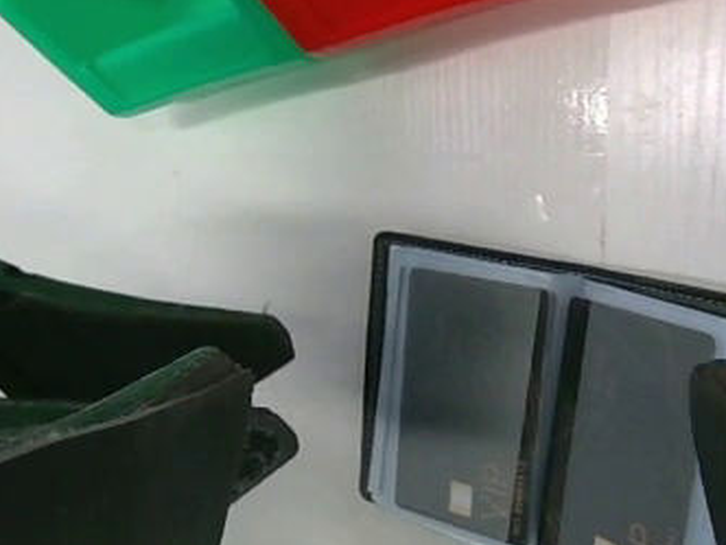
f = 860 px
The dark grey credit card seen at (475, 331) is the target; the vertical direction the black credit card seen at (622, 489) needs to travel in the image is up.
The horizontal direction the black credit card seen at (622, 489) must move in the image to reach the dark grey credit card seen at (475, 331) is left.
